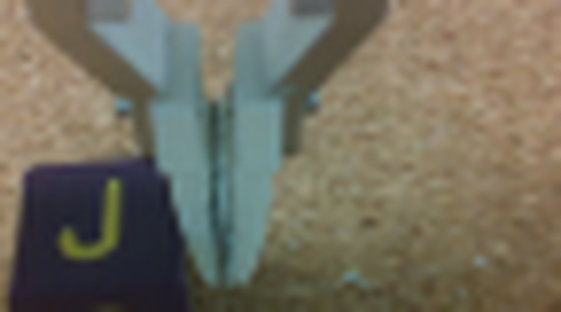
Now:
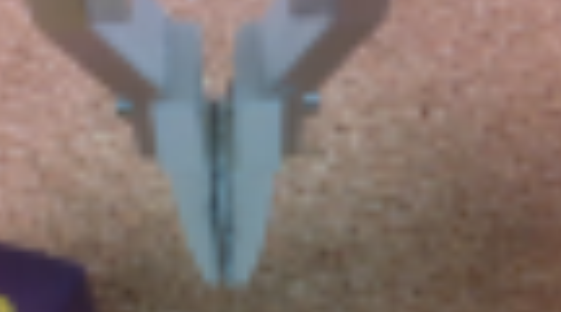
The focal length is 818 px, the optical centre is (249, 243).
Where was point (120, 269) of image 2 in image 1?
out of view
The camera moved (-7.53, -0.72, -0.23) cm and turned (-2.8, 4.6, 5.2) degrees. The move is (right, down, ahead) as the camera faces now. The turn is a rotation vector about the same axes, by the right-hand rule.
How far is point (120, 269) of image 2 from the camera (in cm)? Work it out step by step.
Match in image 1: out of view, so can't triangulate
Depth by eye ≈ 20.4 cm
